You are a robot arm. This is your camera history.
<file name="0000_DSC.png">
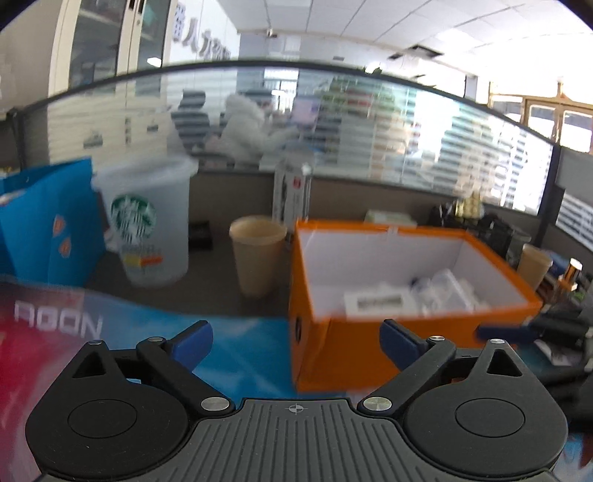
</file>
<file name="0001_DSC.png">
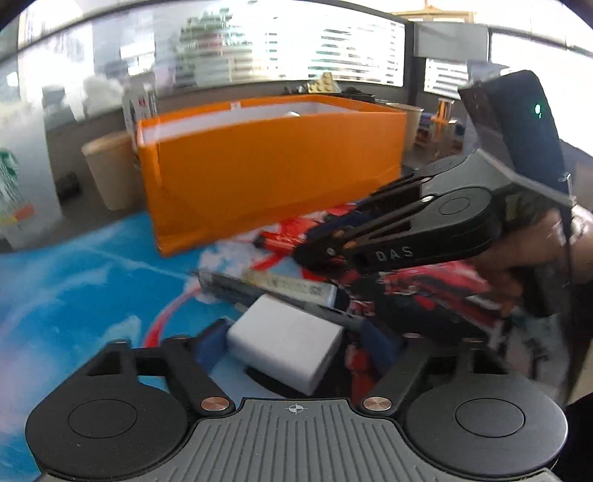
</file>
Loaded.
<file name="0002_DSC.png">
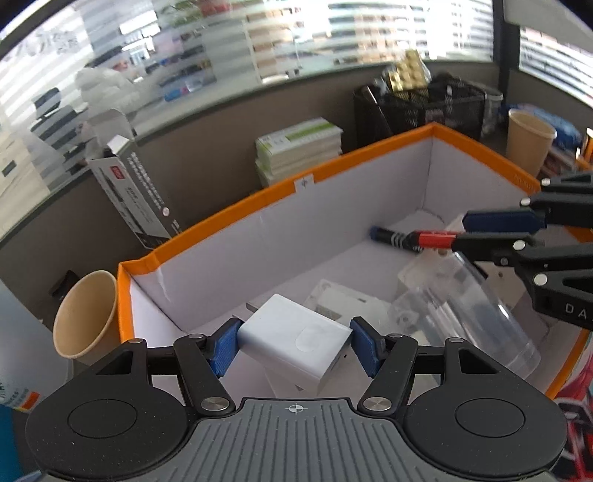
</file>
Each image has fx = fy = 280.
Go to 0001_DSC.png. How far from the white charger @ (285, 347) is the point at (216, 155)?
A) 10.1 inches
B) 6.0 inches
B) 6.0 inches
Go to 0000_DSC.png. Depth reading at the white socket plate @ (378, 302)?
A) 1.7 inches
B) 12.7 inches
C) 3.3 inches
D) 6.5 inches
B) 12.7 inches
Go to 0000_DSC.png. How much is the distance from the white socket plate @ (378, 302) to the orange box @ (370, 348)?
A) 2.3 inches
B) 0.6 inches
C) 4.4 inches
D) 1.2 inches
C) 4.4 inches
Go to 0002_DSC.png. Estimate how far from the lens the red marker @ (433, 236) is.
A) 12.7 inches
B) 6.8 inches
B) 6.8 inches
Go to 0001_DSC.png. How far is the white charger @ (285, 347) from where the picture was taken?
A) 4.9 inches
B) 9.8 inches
A) 4.9 inches
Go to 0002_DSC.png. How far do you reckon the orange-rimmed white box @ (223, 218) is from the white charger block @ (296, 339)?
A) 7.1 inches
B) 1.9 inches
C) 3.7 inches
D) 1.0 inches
C) 3.7 inches
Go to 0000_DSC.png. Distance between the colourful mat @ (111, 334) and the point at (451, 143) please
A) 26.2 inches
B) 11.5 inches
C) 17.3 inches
A) 26.2 inches
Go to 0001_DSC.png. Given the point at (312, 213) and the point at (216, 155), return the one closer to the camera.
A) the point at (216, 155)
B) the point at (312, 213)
A) the point at (216, 155)
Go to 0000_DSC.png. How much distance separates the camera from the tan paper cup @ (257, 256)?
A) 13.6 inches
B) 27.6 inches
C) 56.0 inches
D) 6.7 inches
A) 13.6 inches
